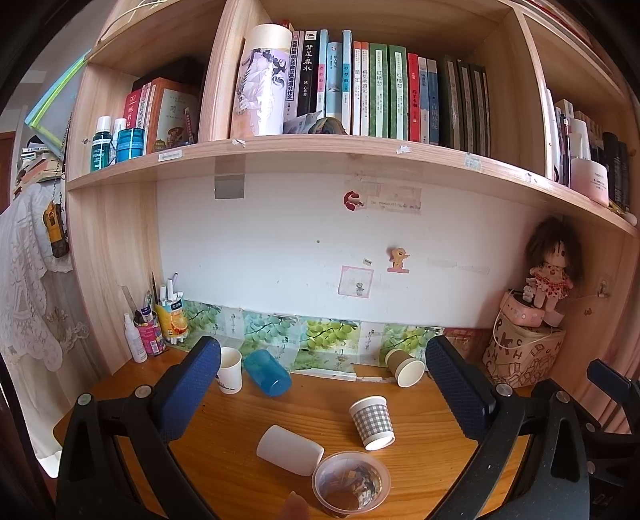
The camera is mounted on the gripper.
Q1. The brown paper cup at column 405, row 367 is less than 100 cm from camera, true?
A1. Yes.

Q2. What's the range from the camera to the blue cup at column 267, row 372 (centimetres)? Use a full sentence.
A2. The camera sees the blue cup at column 267, row 372 at a depth of 46.4 cm.

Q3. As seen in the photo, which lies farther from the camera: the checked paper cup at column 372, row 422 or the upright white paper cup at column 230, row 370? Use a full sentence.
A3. Of the checked paper cup at column 372, row 422 and the upright white paper cup at column 230, row 370, the more distant from the viewpoint is the upright white paper cup.

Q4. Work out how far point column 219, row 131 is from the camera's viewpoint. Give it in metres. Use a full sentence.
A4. From the viewpoint of this photo, point column 219, row 131 is 0.232 m away.

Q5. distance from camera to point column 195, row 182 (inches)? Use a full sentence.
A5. The camera sees point column 195, row 182 at a depth of 21.2 in.

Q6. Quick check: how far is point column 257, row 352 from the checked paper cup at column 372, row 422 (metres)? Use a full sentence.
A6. The real-world distance between point column 257, row 352 and the checked paper cup at column 372, row 422 is approximately 0.288 m.

